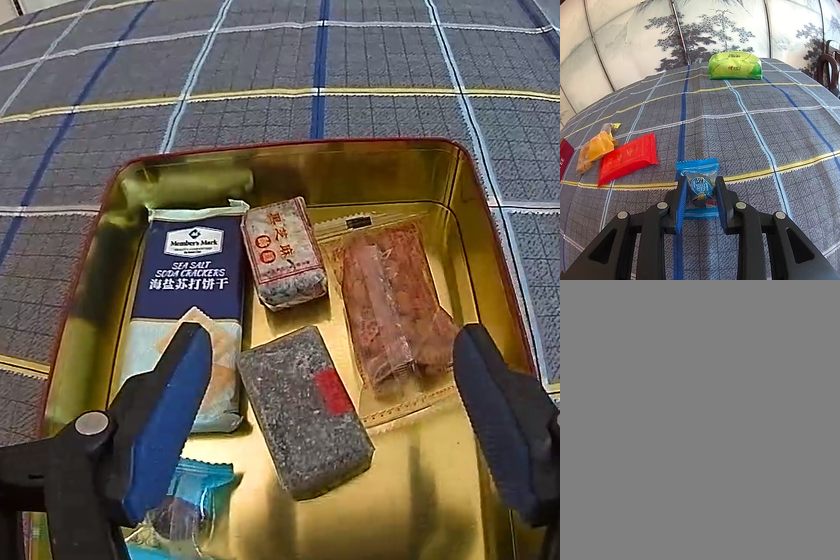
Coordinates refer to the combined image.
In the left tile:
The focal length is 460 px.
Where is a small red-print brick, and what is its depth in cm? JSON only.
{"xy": [283, 261], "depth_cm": 20.6}
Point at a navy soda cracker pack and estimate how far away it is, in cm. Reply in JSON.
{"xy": [187, 278], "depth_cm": 20.9}
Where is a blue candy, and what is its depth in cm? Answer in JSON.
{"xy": [187, 519], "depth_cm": 13.4}
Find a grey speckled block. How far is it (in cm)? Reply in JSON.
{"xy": [302, 411], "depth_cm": 16.0}
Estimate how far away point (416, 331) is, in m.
0.182
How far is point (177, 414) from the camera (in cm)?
8.3
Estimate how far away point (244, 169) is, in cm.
23.0
